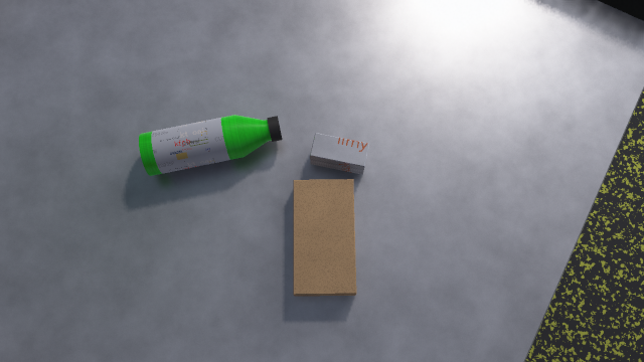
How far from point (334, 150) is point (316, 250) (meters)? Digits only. 0.12
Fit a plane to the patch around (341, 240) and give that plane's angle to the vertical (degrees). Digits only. 90
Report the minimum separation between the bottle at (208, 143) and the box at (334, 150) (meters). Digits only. 0.04
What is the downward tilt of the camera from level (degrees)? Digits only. 75
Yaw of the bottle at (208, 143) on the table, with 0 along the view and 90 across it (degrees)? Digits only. 79
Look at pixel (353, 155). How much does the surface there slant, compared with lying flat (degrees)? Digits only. 0
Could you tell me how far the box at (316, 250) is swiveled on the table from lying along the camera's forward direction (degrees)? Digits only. 1
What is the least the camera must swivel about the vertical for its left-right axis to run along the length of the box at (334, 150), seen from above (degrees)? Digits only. 12
